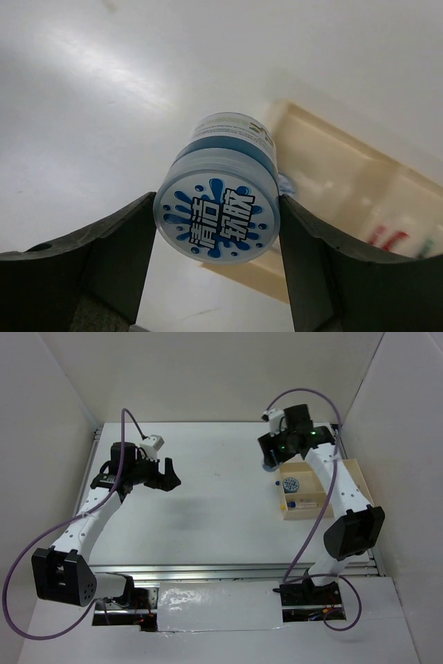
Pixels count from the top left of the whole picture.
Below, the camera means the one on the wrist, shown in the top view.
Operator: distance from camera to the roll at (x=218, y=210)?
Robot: About 12.4 cm from the camera.
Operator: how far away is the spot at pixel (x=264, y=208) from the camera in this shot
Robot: Depth: 12.1 cm.
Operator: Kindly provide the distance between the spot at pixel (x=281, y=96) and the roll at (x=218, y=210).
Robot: Somewhere around 27.7 cm.
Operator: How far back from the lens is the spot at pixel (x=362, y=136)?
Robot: It's 38.2 cm away.
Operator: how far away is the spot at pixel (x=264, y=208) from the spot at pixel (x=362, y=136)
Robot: That's roughly 31.9 cm.
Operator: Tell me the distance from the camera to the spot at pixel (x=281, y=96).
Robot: Estimated at 36.5 cm.
